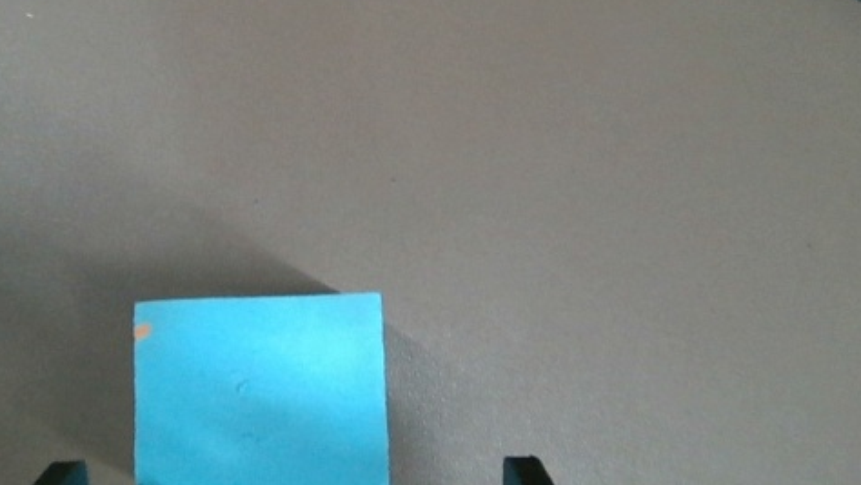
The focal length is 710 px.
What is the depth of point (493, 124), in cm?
25.1
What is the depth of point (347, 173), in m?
0.242
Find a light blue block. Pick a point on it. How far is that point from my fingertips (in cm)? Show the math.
Where the fingertips would meet: at (297, 467), depth ~ 16.4 cm
Light blue block: at (260, 395), depth ~ 17.2 cm
Forward = object depth - fingertip depth = 17.2 - 16.4 = 0.8 cm
Right of the fingertips ~ -1.0 cm
Down from the fingertips ~ -1.5 cm
Distance = sqrt(forward**2 + right**2 + down**2) = sqrt(0.8**2 + (-1.0)**2 + (-1.5)**2) = 2.0 cm
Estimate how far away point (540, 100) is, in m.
0.254
